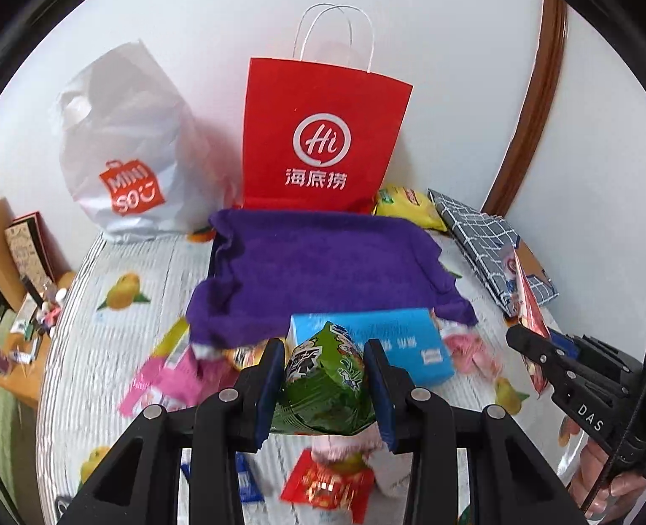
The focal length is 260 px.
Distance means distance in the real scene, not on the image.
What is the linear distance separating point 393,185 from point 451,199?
7.86 inches

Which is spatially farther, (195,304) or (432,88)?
(432,88)

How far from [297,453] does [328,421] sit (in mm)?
152

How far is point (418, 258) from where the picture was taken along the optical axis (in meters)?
0.406

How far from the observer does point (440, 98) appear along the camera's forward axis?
1.444ft

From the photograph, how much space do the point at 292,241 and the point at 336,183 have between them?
0.380 ft

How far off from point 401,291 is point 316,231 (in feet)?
0.548

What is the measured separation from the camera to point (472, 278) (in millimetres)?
423

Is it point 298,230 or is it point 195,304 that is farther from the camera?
point 298,230

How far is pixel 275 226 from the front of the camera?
404 millimetres

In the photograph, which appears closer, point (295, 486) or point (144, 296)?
point (295, 486)

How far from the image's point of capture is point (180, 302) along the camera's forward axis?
285mm

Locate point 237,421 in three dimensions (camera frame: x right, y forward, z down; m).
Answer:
(-0.026, 0.064, 0.047)

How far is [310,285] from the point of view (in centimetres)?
34.2

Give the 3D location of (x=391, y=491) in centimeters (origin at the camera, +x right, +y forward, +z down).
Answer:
(6.1, 15.4, 19.8)

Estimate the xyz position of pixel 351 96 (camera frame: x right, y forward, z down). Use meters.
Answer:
(0.039, 0.303, -0.230)

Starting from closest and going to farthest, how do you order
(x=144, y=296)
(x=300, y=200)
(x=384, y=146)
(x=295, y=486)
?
(x=295, y=486) < (x=144, y=296) < (x=384, y=146) < (x=300, y=200)

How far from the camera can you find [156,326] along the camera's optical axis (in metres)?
0.253

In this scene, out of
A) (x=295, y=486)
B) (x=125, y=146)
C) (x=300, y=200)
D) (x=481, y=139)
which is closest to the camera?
(x=295, y=486)

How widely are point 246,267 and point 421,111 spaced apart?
472mm

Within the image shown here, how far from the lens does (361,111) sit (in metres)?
0.322

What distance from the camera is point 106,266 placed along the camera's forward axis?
29.6 cm

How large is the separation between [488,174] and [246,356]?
745 millimetres
